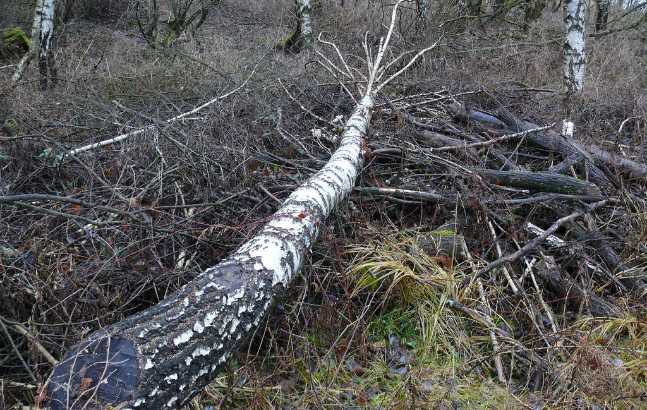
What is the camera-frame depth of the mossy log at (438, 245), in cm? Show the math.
Edges: (416, 244), (466, 244)
Actual size across the view ≈ 36.2 cm
Size in pixels = 466 - 416 = 50 px
Focal length ≈ 400 px
Distance from the camera = focal length × actual size / size in pixels = 400 × 36.2 / 50 = 289.6 cm
